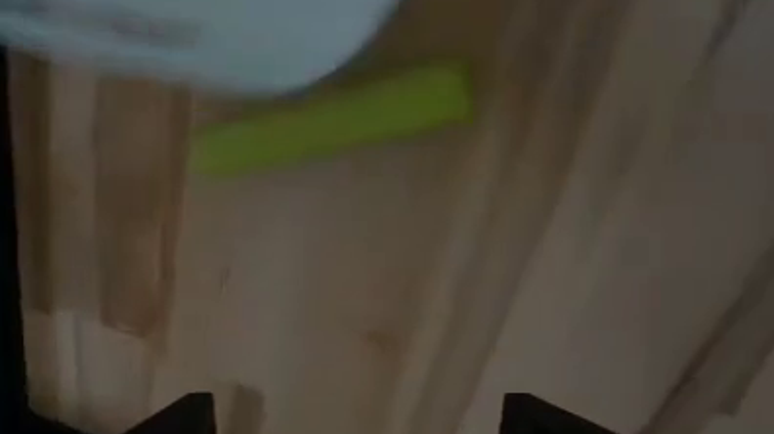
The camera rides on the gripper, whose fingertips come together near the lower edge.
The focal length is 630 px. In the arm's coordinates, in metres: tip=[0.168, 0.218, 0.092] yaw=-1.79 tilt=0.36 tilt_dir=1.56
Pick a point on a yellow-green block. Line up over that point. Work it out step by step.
Yellow-green block: pixel (411, 102)
Where the gripper would land: (455, 250)
Error right in the image ≈ -0.011 m
Error up in the image ≈ 0.045 m
Image right, in the arm's axes = (cos(yaw), sin(yaw)) = (cos(-1.79), sin(-1.79)) = (-0.217, -0.976)
Image up, in the arm's axes = (-sin(yaw), cos(yaw)) = (0.976, -0.217)
Move = error right × image right + error up × image up = -0.011 × (-0.217, -0.976) + 0.045 × (0.976, -0.217) = (0.046, 0.001) m
New position = tip + move = (0.168, 0.218) + (0.046, 0.001) = (0.214, 0.219) m
Distance to move = √(0.046² + 0.001²) = 0.046 m
Already lined up (within 0.02 m)? 0.046 ≥ 0.02, so no
